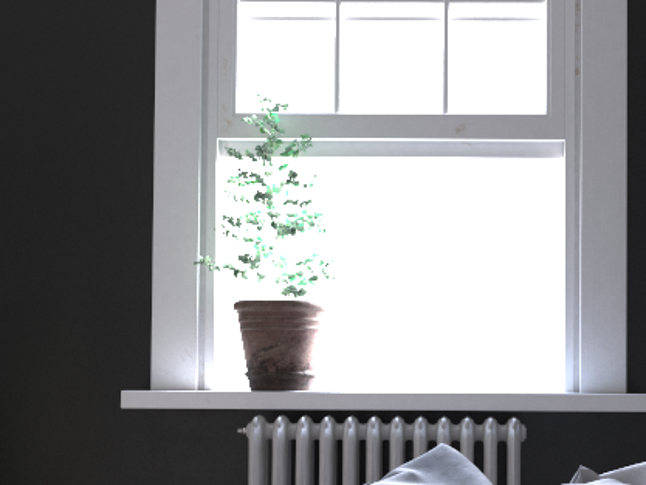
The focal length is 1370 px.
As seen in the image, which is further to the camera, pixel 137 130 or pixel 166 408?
pixel 137 130

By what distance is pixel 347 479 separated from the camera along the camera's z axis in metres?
5.02

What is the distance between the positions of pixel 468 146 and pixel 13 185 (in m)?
1.83

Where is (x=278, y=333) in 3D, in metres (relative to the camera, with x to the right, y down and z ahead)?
(-0.17, 0.34, 5.17)

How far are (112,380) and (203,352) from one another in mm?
410

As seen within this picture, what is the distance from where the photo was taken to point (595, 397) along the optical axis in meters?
5.03

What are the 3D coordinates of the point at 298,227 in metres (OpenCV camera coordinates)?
(-0.09, -0.06, 5.14)

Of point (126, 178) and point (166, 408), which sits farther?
point (126, 178)

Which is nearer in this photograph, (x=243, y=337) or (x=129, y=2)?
(x=243, y=337)

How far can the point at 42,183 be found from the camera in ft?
18.6

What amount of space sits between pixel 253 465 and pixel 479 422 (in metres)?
0.93

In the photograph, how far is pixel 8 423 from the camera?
558cm

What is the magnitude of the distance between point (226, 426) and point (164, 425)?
0.25 metres

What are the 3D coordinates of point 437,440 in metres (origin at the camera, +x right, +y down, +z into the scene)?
(0.42, 0.73, 5.02)

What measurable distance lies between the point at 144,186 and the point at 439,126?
1206 mm

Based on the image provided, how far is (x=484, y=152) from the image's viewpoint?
17.8ft

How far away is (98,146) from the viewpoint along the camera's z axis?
5.66 m

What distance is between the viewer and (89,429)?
5546 mm

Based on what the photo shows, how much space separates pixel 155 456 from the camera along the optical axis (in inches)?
217

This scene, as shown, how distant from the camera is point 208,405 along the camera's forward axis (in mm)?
5201

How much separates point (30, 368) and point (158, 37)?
4.60 ft
